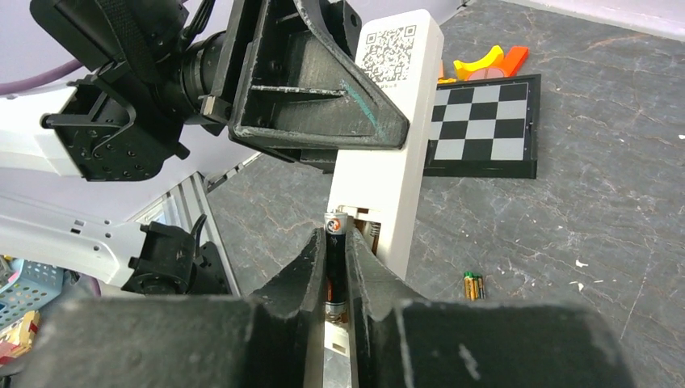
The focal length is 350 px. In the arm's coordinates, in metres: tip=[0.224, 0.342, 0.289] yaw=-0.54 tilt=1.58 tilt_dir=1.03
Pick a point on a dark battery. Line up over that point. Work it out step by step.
Dark battery: pixel (336, 218)
Going straight down, the gripper lands at: (337, 234)
Offset right in the picture: about 0.003 m
Offset up in the picture: about 0.002 m
Picture right, in the arm's axes = (cos(yaw), sin(yaw)) = (cos(-0.54), sin(-0.54)) = (0.858, -0.514)
Picture up, in the arm's axes = (-sin(yaw), cos(yaw)) = (0.514, 0.858)
Move = offset right * picture right + offset up * picture up = 0.003 * (0.858, -0.514) + 0.002 * (0.514, 0.858) = (0.004, 0.000) m
Goal = tip + move = (0.224, 0.342) + (0.004, 0.000) = (0.228, 0.342) m
Length of the move = sqrt(0.004^2 + 0.000^2) = 0.004 m
Already lined up (within 0.02 m)? 0.004 < 0.02, so yes
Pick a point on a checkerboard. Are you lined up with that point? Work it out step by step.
Checkerboard: pixel (486, 109)
Going straight down, the gripper lands at: (337, 234)
Offset right in the picture: about 0.129 m
Offset up in the picture: about 0.318 m
Picture right, in the arm's axes = (cos(yaw), sin(yaw)) = (cos(-0.54), sin(-0.54)) = (0.858, -0.514)
Picture up, in the arm's axes = (-sin(yaw), cos(yaw)) = (0.514, 0.858)
Move = offset right * picture right + offset up * picture up = 0.129 * (0.858, -0.514) + 0.318 * (0.514, 0.858) = (0.274, 0.207) m
Goal = tip + move = (0.224, 0.342) + (0.274, 0.207) = (0.498, 0.549) m
Length of the move = sqrt(0.274^2 + 0.207^2) = 0.343 m
Lined up (within 0.02 m)? 0.343 >= 0.02, so no
